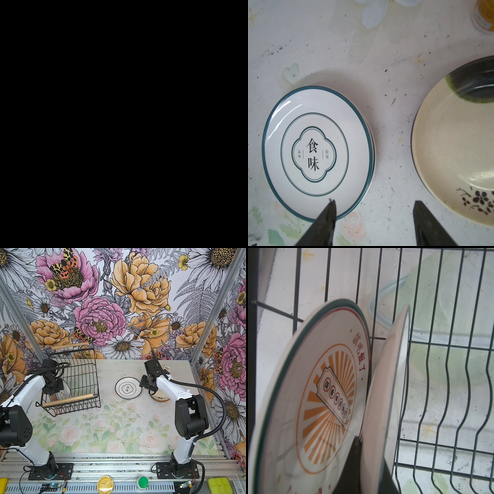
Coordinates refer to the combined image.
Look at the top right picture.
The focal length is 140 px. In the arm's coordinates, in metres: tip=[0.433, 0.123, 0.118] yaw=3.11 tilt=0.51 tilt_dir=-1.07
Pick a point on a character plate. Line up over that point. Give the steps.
Character plate: pixel (316, 149)
Spot straight below the gripper: (394, 165)
Gap right in the image ≈ -0.113 m
Gap up in the image ≈ 0.021 m
Image right, in the arm's axes = (cos(yaw), sin(yaw)) = (cos(3.11), sin(3.11)) = (-1.000, 0.032)
Image up, in the arm's axes = (-sin(yaw), cos(yaw)) = (-0.032, -1.000)
Move = gap right × image right + gap up × image up = -0.113 × (-1.000, 0.032) + 0.021 × (-0.032, -1.000) = (0.112, -0.025) m
Goal = tip + move = (0.433, 0.123) + (0.112, -0.025) = (0.545, 0.098) m
Distance to move = √(0.112² + (-0.025)²) = 0.115 m
Lined up already (within 0.02 m)? 0.115 ≥ 0.02, so no
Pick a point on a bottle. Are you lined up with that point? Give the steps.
Bottle: pixel (491, 15)
Spot straight below the gripper: (394, 165)
Gap right in the image ≈ 0.103 m
Gap up in the image ≈ 0.159 m
Image right, in the arm's axes = (cos(yaw), sin(yaw)) = (cos(3.11), sin(3.11)) = (-1.000, 0.032)
Image up, in the arm's axes = (-sin(yaw), cos(yaw)) = (-0.032, -1.000)
Move = gap right × image right + gap up × image up = 0.103 × (-1.000, 0.032) + 0.159 × (-0.032, -1.000) = (-0.108, -0.156) m
Goal = tip + move = (0.433, 0.123) + (-0.108, -0.156) = (0.325, -0.033) m
Distance to move = √((-0.108)² + (-0.156)²) = 0.190 m
Lined up (within 0.02 m)? 0.190 ≥ 0.02, so no
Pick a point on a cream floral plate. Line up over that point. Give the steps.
Cream floral plate: pixel (491, 149)
Spot straight below the gripper: (394, 165)
Gap right in the image ≈ 0.105 m
Gap up in the image ≈ 0.030 m
Image right, in the arm's axes = (cos(yaw), sin(yaw)) = (cos(3.11), sin(3.11)) = (-1.000, 0.032)
Image up, in the arm's axes = (-sin(yaw), cos(yaw)) = (-0.032, -1.000)
Move = gap right × image right + gap up × image up = 0.105 × (-1.000, 0.032) + 0.030 × (-0.032, -1.000) = (-0.106, -0.027) m
Goal = tip + move = (0.433, 0.123) + (-0.106, -0.027) = (0.327, 0.096) m
Distance to move = √((-0.106)² + (-0.027)²) = 0.109 m
Lined up already (within 0.02 m)? 0.109 ≥ 0.02, so no
